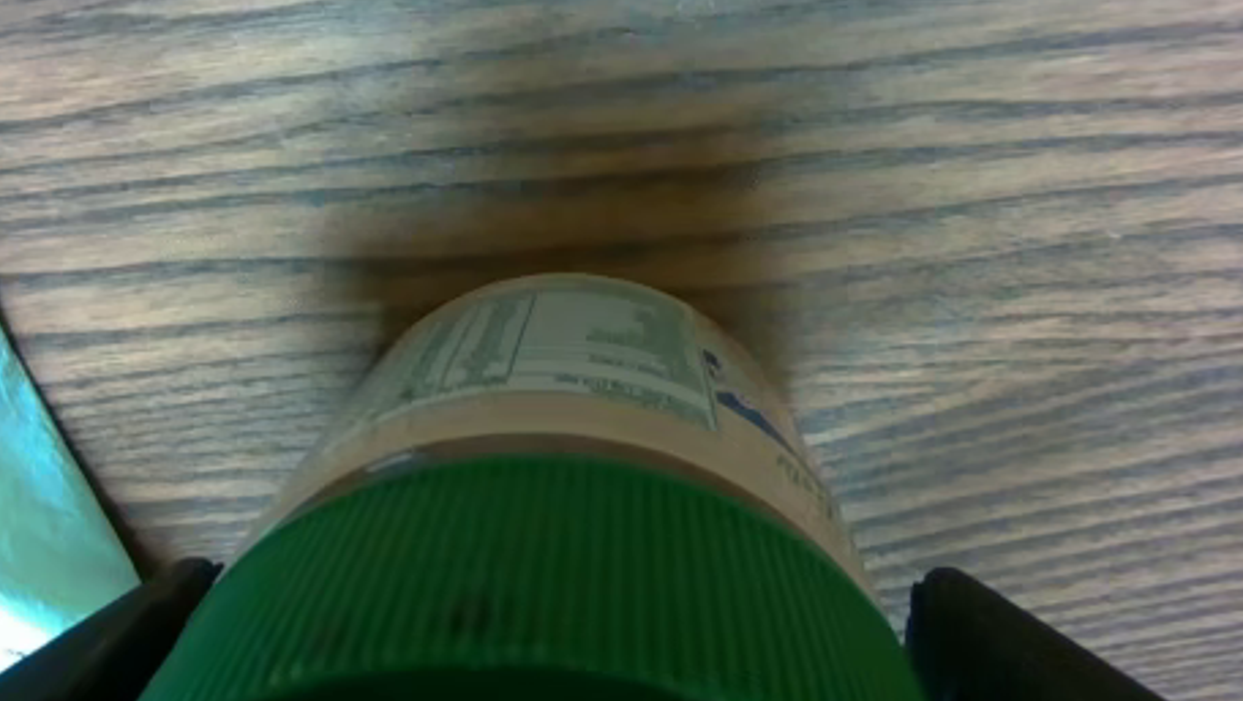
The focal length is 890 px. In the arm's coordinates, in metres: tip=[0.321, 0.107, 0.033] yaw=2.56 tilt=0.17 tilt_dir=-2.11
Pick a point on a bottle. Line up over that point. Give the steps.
Bottle: pixel (562, 383)
Spot straight below the gripper: (580, 447)
Error right in the image ≈ -0.001 m
Error up in the image ≈ 0.028 m
Image right, in the arm's axes = (cos(yaw), sin(yaw)) = (cos(2.56), sin(2.56)) = (-0.836, 0.549)
Image up, in the arm's axes = (-sin(yaw), cos(yaw)) = (-0.549, -0.836)
Move = error right * image right + error up * image up = -0.001 * (-0.836, 0.549) + 0.028 * (-0.549, -0.836) = (-0.015, -0.024) m
Target = tip + move = (0.321, 0.107) + (-0.015, -0.024) = (0.306, 0.083) m
Length of the move = sqrt((-0.015)^2 + (-0.024)^2) = 0.028 m
Lined up to begin with (within 0.02 m)? 0.028 >= 0.02, so no
